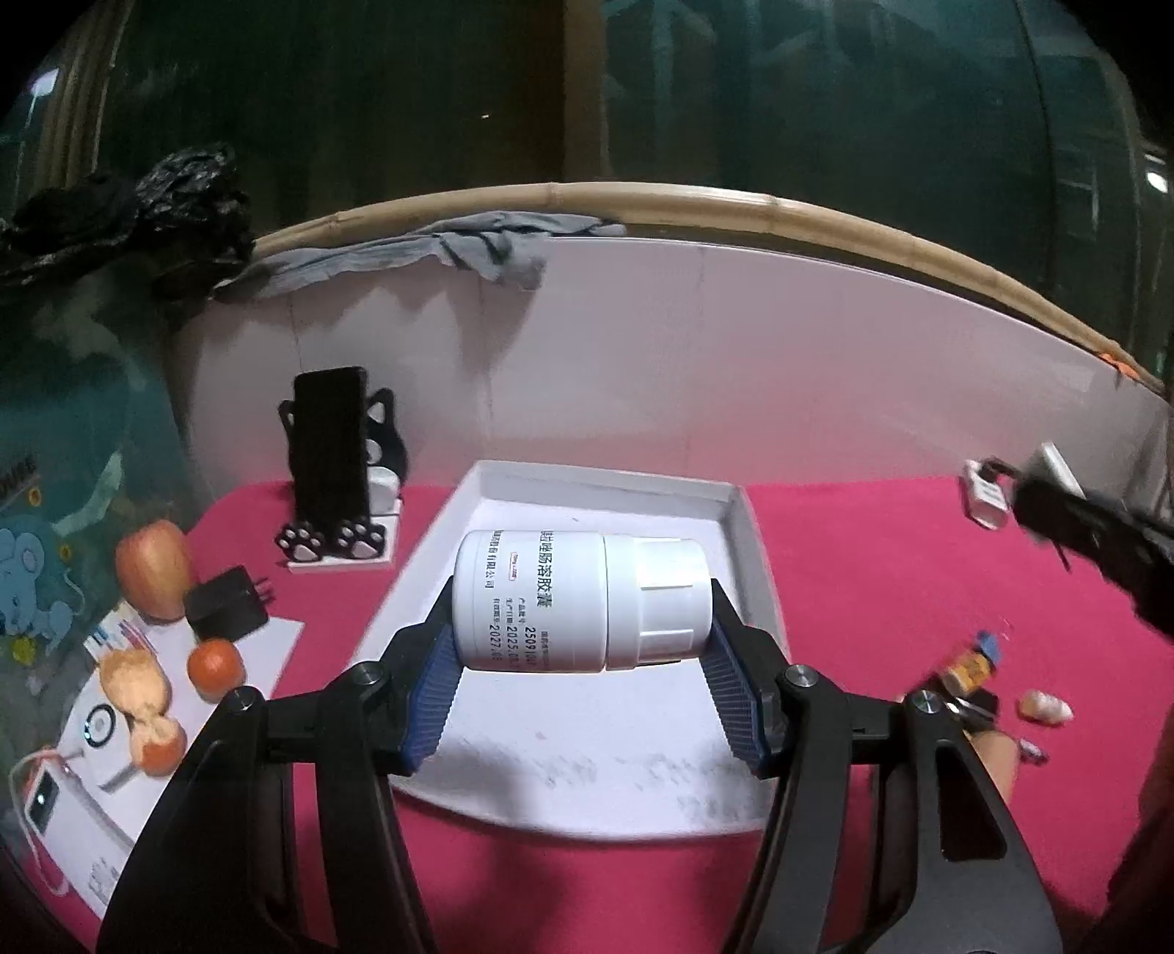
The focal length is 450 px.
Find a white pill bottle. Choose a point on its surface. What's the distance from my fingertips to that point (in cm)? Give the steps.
Where the fingertips would meet: at (580, 597), depth ≈ 13.1 cm
White pill bottle: at (540, 601), depth ≈ 9.3 cm
Forward = object depth − fingertip depth = 9.3 − 13.1 = -3.8 cm
Right of the fingertips ≈ -0.8 cm
Down from the fingertips ≈ -0.9 cm
Total distance = √(forward² + right² + down²) = √((-3.8)² + (-0.8)² + (-0.9)²) = 4.0 cm
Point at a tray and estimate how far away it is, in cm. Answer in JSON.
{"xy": [609, 756], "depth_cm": 22.3}
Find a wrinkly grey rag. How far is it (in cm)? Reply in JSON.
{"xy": [499, 246], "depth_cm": 33.9}
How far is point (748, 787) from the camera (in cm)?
20.0
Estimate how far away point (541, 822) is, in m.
0.187
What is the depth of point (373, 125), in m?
0.406
